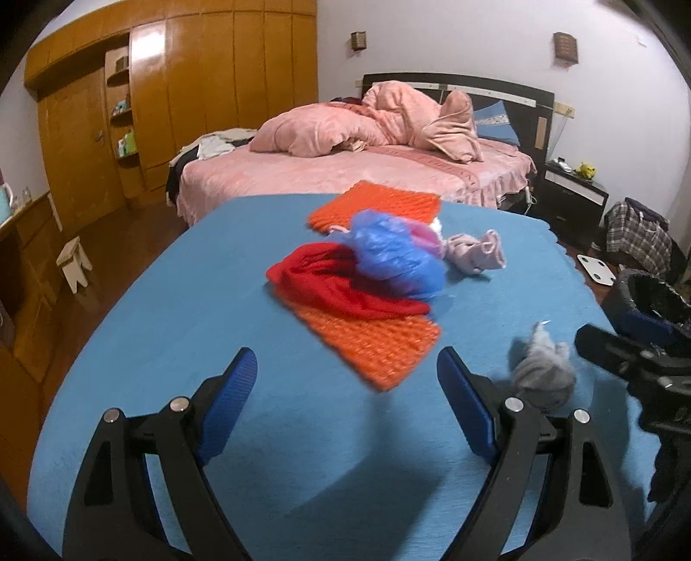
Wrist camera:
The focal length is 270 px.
(1) What distance is there between the spot at [250, 123] and the spot at [392, 392]?
A. 1.14m
B. 1.93m
C. 3.27m
D. 5.55m
Solution: C. 3.27m
(2) Which one is more distant from the lens: the spot at [295, 473] or the spot at [390, 420]?
A. the spot at [295, 473]
B. the spot at [390, 420]
Solution: B. the spot at [390, 420]
(3) Let me check the distance from the spot at [258, 289] to the spot at [170, 239].
A. 1.78m
B. 0.99m
Solution: A. 1.78m
(4) If I drew a straight line from the spot at [553, 351] to the spot at [390, 420], how long would it be?
A. 0.07m
B. 0.12m
C. 0.04m
Solution: B. 0.12m
(5) What's the range from the camera to the spot at [170, 239]?
A. 1.55m
B. 0.89m
Solution: A. 1.55m
(6) Does the spot at [250, 123] or the spot at [258, 289] sit farther from the camera?
A. the spot at [258, 289]
B. the spot at [250, 123]
Solution: B. the spot at [250, 123]
